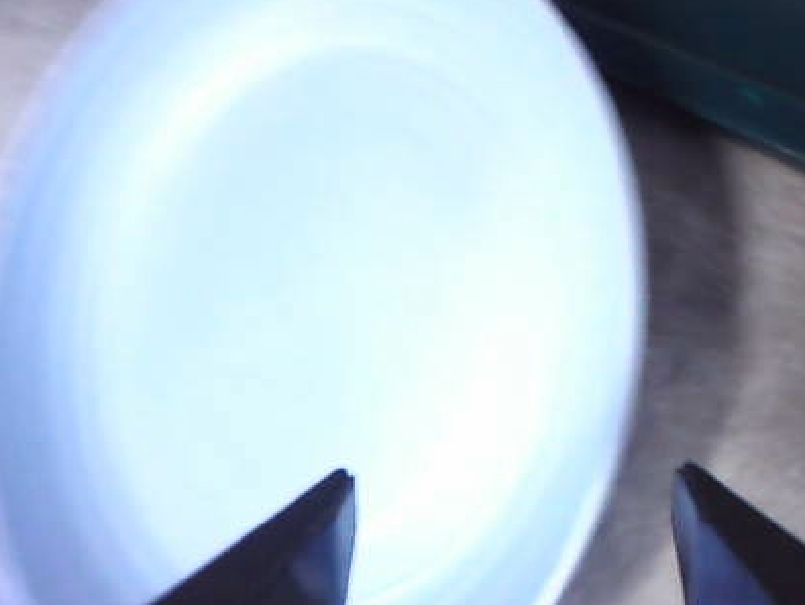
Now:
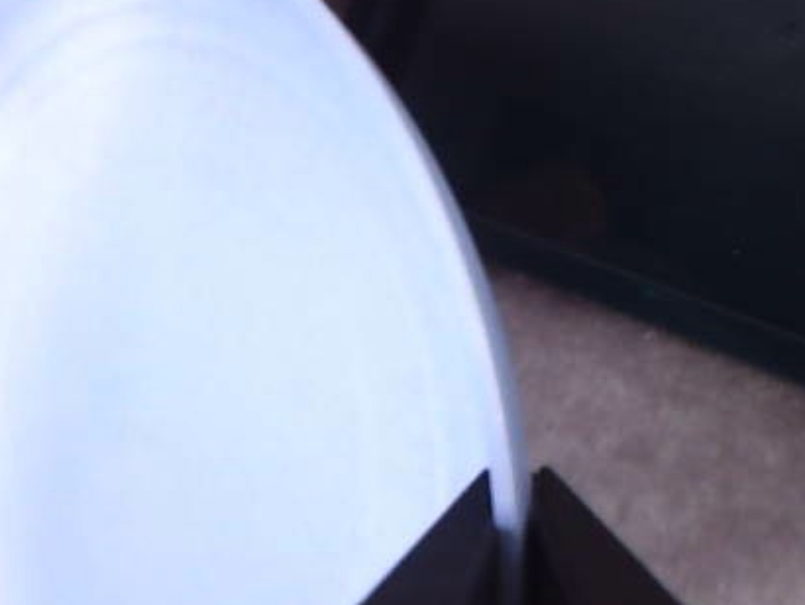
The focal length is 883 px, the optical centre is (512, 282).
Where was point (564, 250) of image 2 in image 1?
[646, 41]
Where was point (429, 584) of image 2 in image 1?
on the gripper
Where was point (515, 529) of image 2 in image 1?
on the gripper
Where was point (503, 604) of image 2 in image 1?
on the gripper
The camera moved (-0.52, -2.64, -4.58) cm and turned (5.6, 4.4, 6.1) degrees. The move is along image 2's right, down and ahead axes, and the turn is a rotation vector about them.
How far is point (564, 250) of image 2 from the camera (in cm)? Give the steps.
In image 1: (646, 41)
Lens distortion: small
Without the rotation = (646, 41) rotated by (-5.6, -4.4, -6.1) degrees = (554, 124)
Shift in y = 124 - 250 = -126 px
Pixels from centre = 124 - 282 = -158 px
Depth = (focal length * move down - pixels from centre * move ahead) / shift = (883 * (-2.64) - (-158) * (-4.58)) / (-126) = (-2331.12 - 723.64) / (-126) = -3054.76 / (-126) = 24.2 cm
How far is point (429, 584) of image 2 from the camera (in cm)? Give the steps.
In image 1: it moves with the camera, so can't triangulate
Depth ≈ 8.8 cm
